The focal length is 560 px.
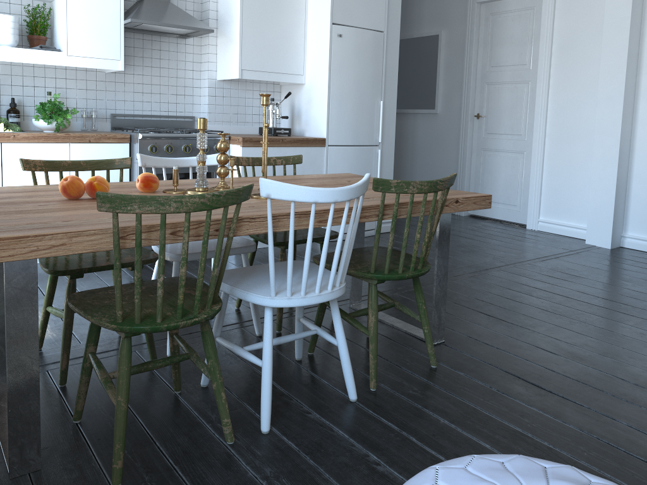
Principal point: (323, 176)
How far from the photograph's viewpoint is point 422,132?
6768mm

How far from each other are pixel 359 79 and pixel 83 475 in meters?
3.68

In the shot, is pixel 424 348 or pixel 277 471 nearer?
pixel 277 471

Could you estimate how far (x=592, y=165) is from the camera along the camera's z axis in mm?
4905

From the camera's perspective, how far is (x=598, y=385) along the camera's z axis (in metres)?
2.24

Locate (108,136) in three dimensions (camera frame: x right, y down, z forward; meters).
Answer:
(-1.49, -0.28, 3.86)

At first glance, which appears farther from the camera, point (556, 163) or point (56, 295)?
point (556, 163)

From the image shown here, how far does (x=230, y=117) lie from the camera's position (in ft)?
15.8

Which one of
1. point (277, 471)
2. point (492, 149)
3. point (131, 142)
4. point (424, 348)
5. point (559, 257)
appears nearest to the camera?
point (277, 471)

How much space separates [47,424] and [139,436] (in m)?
0.32

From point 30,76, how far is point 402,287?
300 centimetres

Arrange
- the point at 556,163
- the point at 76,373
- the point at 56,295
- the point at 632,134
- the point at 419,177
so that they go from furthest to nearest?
1. the point at 419,177
2. the point at 556,163
3. the point at 632,134
4. the point at 56,295
5. the point at 76,373

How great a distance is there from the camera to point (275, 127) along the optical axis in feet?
15.1

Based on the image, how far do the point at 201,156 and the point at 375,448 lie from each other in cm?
122

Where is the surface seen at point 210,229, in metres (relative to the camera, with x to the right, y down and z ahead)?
(-0.34, 0.16, 1.68)

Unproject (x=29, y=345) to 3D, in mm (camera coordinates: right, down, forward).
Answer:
(-818, 472, 1547)

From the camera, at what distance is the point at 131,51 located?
440cm

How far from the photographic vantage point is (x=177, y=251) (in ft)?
7.87

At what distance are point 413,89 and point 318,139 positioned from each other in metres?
2.67

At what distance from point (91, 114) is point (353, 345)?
279 centimetres

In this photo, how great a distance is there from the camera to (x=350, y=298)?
3.07 m

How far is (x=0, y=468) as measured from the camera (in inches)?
62.9

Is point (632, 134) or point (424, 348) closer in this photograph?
point (424, 348)
